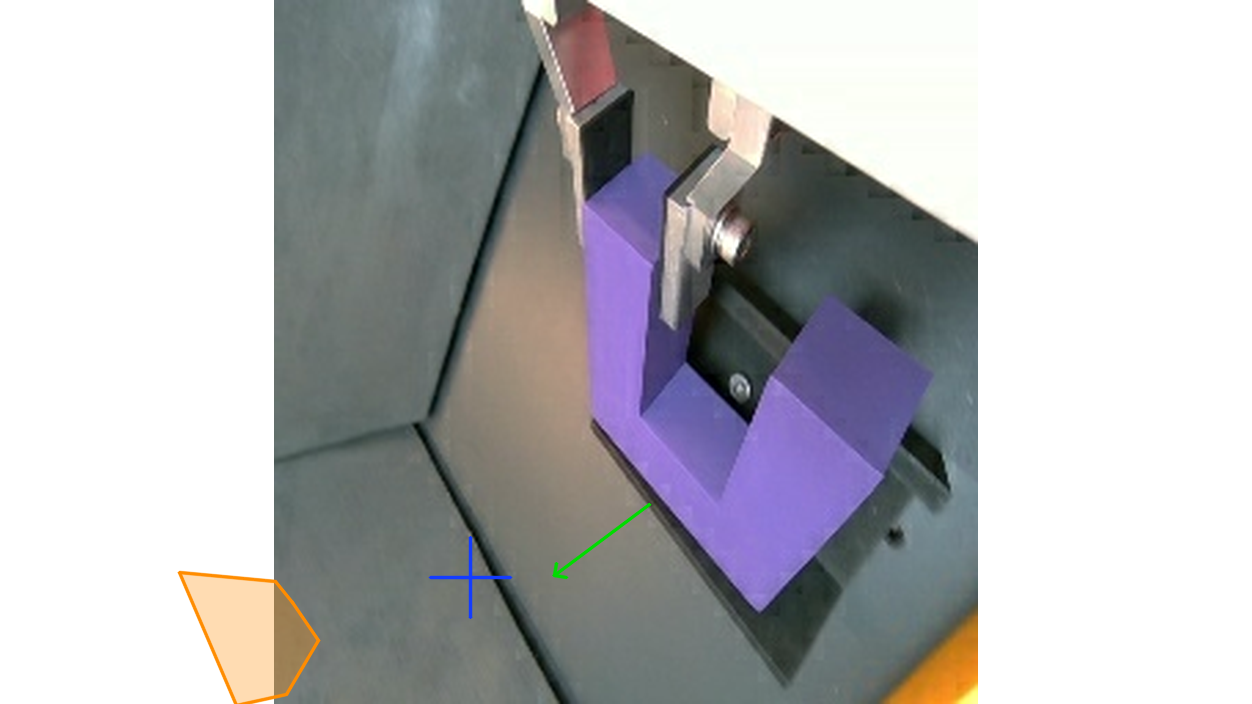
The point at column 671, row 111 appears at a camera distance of 22.8 cm.
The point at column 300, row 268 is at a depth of 30.5 cm.
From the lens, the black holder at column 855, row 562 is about 17.9 cm away.
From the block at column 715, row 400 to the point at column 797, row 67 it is 12.7 cm.
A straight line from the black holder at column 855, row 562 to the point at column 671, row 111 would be 18.4 cm long.
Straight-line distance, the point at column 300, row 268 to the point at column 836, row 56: 35.7 cm.
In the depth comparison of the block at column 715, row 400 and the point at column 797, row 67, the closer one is the point at column 797, row 67.
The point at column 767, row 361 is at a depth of 19.7 cm.
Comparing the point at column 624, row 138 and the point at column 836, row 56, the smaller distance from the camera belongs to the point at column 836, row 56.
